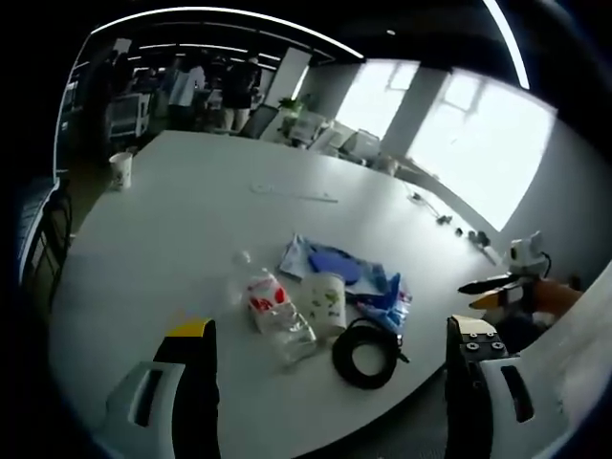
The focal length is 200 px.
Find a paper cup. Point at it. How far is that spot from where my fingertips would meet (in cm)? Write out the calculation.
Where the fingertips would meet: at (321, 314), depth ≈ 12.4 cm
Paper cup: at (321, 298), depth ≈ 26.8 cm
Forward = object depth - fingertip depth = 26.8 - 12.4 = 14.4 cm
Right of the fingertips ≈ -0.3 cm
Down from the fingertips ≈ 3.6 cm
Distance = sqrt(forward^2 + right^2 + down^2) = sqrt(14.4^2 + (-0.3)^2 + 3.6^2) = 14.8 cm
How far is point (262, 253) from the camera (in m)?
0.367
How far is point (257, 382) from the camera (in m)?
0.187
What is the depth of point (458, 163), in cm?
207.7
